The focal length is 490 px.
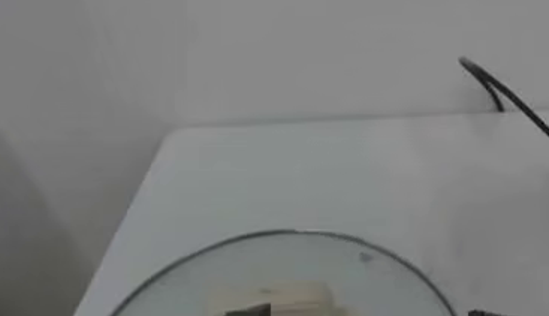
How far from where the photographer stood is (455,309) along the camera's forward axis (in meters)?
0.372

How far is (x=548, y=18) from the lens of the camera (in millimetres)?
581

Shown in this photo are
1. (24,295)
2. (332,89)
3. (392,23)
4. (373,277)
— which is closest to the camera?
(373,277)

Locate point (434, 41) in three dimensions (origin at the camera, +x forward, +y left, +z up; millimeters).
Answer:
(607, -201, 146)

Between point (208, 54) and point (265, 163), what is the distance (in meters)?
0.158

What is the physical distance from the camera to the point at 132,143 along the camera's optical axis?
2.301 ft

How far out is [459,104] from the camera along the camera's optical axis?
64.6cm

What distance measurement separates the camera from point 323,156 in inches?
23.17

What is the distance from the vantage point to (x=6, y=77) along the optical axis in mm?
663

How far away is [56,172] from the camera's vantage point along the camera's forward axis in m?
0.730

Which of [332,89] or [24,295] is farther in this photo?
[24,295]

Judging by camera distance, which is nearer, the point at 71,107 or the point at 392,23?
the point at 392,23

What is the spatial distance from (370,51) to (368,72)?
27 mm

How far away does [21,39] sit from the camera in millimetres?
638

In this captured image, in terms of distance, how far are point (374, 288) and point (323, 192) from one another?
6.04 inches

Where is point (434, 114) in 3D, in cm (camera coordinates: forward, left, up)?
(65.4, -21.8, 5.9)

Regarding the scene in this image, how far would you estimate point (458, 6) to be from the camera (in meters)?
0.584

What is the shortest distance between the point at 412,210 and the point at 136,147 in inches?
15.57

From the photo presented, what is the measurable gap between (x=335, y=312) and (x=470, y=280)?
14.0 cm

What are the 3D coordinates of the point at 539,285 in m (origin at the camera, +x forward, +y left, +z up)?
(0.380, -0.222, -0.106)

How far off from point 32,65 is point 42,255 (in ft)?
1.022

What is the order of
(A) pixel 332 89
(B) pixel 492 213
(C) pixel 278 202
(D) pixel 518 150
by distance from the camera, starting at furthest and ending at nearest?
(A) pixel 332 89
(D) pixel 518 150
(C) pixel 278 202
(B) pixel 492 213

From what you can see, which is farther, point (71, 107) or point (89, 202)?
point (89, 202)
